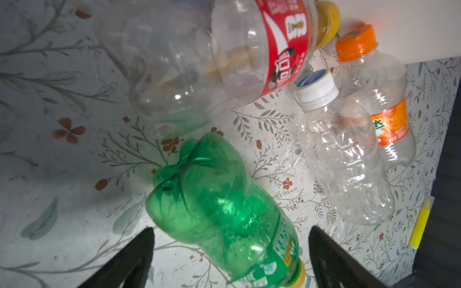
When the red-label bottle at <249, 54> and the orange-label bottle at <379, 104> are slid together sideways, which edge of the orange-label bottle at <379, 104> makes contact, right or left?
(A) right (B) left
(B) left
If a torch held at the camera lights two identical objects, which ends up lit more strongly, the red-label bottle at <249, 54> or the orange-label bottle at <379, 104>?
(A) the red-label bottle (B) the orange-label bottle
(A) the red-label bottle
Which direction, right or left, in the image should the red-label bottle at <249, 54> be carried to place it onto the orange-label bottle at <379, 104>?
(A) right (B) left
(A) right
